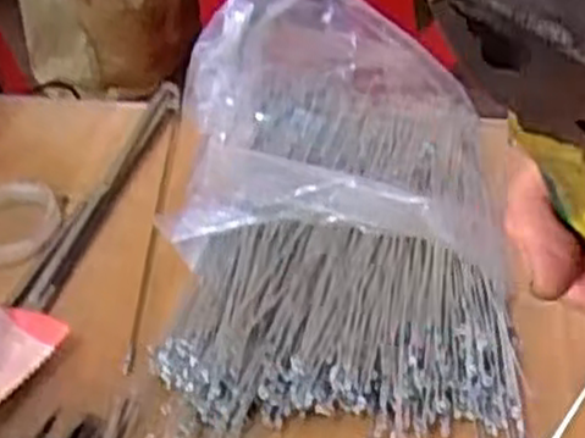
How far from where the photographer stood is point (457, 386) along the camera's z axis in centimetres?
33.6

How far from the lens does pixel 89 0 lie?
1684 mm

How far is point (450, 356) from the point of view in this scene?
1.133ft

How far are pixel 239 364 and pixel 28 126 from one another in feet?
0.830

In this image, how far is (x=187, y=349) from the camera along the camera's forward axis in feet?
1.158

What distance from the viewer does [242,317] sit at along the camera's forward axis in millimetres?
360

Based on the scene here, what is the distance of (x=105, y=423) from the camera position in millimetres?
351

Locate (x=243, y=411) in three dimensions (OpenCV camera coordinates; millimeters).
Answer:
(-17, 69, 341)

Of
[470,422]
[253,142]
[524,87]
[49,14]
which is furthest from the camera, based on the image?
[49,14]

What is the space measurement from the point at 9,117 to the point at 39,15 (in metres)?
1.266

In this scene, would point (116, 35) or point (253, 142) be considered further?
point (116, 35)

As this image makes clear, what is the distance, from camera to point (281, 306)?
365 mm

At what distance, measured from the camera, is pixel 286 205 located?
38.0 cm

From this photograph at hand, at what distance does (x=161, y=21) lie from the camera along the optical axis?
1.774 metres

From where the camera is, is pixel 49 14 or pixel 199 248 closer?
pixel 199 248

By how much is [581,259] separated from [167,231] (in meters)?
0.200

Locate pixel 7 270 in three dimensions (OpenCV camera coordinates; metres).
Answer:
(-0.127, 0.023, 0.433)

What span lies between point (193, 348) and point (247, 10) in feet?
0.541

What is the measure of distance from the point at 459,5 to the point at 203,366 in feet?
0.682

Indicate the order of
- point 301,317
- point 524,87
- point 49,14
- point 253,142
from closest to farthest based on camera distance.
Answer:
point 524,87 < point 301,317 < point 253,142 < point 49,14

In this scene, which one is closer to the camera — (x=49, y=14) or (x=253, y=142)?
(x=253, y=142)

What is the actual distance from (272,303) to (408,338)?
53 millimetres

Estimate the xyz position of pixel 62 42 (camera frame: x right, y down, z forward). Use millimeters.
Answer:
(-413, -318, 1762)
